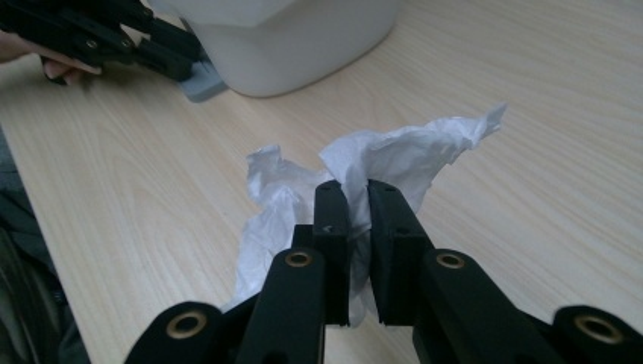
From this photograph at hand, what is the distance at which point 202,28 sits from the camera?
216 mm

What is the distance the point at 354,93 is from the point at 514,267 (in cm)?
16.8

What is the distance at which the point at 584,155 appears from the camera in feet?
0.708

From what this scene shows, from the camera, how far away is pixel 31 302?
296 millimetres

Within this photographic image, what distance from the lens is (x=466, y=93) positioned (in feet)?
0.833

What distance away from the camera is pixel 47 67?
279 mm

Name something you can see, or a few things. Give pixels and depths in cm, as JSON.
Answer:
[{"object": "tissue", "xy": [410, 149], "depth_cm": 11.9}, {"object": "pedal", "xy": [203, 85], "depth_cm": 27.8}]

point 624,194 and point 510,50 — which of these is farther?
point 510,50

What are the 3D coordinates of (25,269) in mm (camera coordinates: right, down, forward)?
(-284, 84, 314)

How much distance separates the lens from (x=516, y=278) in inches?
7.22

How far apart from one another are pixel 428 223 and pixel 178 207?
0.171 m

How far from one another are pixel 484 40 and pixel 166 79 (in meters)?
0.286

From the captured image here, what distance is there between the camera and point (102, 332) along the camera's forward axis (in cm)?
19.5

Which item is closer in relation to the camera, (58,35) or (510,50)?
(58,35)

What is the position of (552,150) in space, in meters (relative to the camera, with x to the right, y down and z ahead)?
(0.156, -0.021, 0.220)

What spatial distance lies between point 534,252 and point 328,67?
7.72 inches

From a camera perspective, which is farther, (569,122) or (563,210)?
(569,122)

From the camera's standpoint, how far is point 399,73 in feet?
0.895
